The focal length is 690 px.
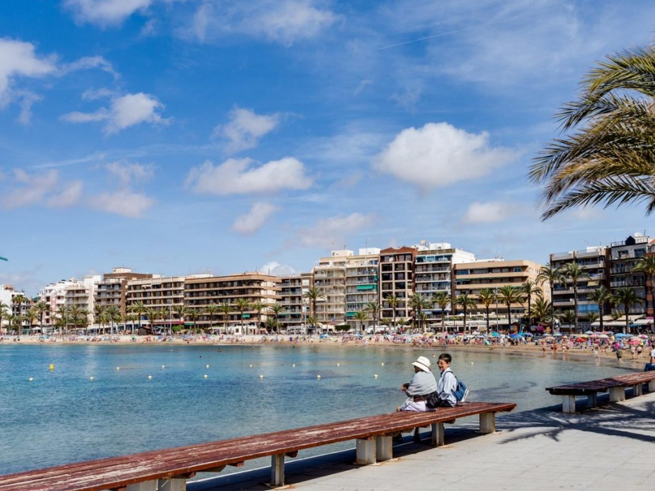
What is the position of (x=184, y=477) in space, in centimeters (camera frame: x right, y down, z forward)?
(-161, 263, 794)

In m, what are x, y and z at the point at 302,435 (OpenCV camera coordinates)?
(-0.35, 2.68, 9.71)

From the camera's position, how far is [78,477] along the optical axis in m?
7.34

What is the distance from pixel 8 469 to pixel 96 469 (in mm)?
12285

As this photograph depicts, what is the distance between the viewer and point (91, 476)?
734cm

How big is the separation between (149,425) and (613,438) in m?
18.5

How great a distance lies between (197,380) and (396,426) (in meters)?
41.2

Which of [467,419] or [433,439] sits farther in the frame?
[467,419]

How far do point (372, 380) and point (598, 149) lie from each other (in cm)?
3348

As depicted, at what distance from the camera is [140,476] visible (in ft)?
23.8

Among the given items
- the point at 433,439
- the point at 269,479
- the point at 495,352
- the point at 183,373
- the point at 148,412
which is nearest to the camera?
the point at 269,479

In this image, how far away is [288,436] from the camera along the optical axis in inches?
383

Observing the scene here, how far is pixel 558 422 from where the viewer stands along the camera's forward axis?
46.3 feet

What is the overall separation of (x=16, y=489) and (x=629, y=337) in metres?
76.6

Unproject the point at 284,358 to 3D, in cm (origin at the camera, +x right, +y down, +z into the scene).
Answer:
(-483, 1280, 7824)

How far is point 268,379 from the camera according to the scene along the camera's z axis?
48.2m

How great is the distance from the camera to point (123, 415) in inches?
1170

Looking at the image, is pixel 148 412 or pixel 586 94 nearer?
pixel 586 94

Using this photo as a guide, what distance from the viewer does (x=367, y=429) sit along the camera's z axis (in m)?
10.1

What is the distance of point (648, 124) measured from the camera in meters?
11.1

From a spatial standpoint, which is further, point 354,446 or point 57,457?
point 57,457

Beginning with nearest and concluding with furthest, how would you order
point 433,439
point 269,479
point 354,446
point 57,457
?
point 269,479, point 433,439, point 354,446, point 57,457

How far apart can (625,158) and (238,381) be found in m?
39.0
